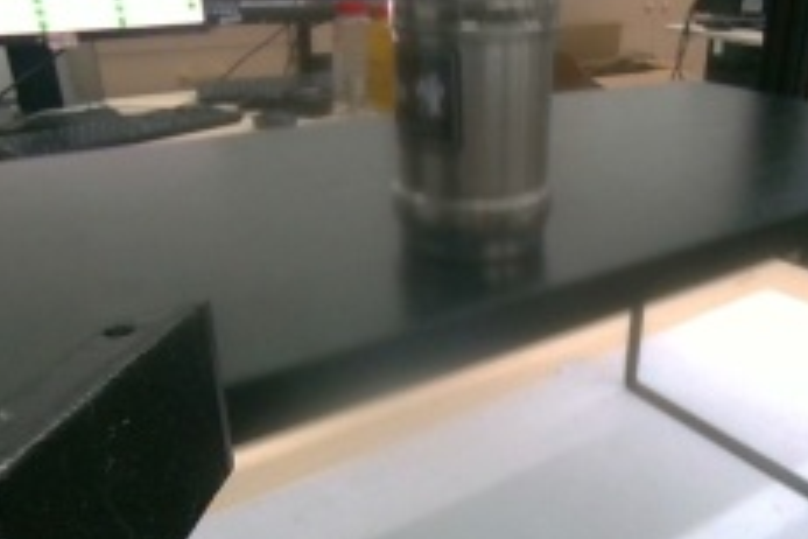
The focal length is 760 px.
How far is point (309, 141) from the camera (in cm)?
31.3
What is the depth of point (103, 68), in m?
2.171
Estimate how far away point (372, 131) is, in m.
0.332
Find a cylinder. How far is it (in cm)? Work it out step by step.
Position in the image: (470, 78)
Edges: (397, 101), (550, 101)
Size in pixels = 550 − 397 = 153 px
True size ≈ 3.8 cm
Distance from the camera = focal length × true size ÷ size in pixels = 760 × 3.8 ÷ 153 = 18.9 cm
